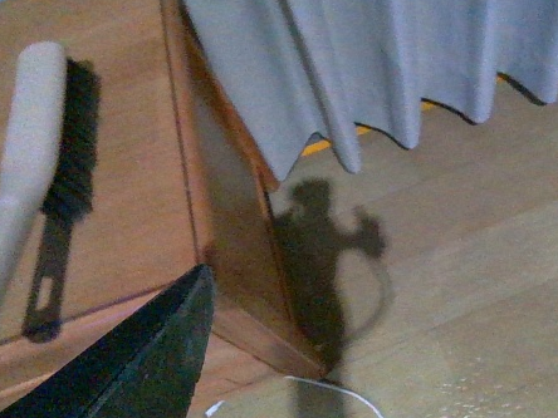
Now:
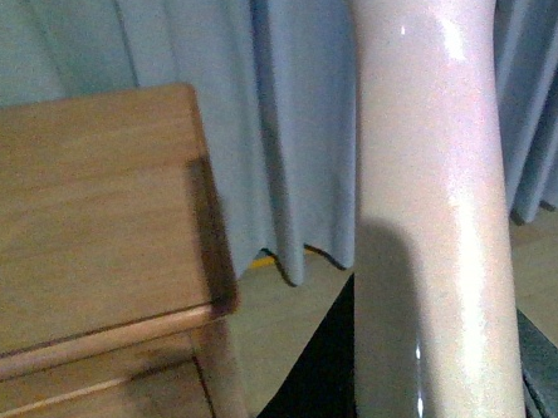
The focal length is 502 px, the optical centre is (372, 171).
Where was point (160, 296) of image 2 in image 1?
[114, 282]
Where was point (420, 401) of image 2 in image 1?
moved
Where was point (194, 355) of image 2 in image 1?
hidden
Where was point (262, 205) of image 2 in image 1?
[298, 88]
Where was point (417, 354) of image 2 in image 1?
moved
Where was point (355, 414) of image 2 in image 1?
on the gripper
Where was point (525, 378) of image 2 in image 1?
on the gripper
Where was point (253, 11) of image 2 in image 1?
out of view
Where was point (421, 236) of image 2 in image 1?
out of view
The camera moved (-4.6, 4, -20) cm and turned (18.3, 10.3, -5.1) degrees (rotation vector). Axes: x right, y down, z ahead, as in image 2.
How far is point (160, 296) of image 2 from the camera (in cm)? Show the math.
Same point in image 1: (114, 282)
Lens distortion: small
With the camera's turn undone = (114, 282) rotated by (-18.3, -10.3, 5.1) degrees = (-83, 463)
Parallax in x = -83 - 160 = -243 px
Pixels from centre = -83 - 372 = -455 px
Depth = (focal length · move right - pixels from centre · move ahead) / parallax = (502 · (-4.6) - (-455) · (-20)) / (-243) = (-2309.2 - 9100) / (-243) = -11409.2 / (-243) = 47.0 cm
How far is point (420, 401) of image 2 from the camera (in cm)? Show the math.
Same point in image 1: it moved, so can't triangulate
Depth ≈ 6.4 cm
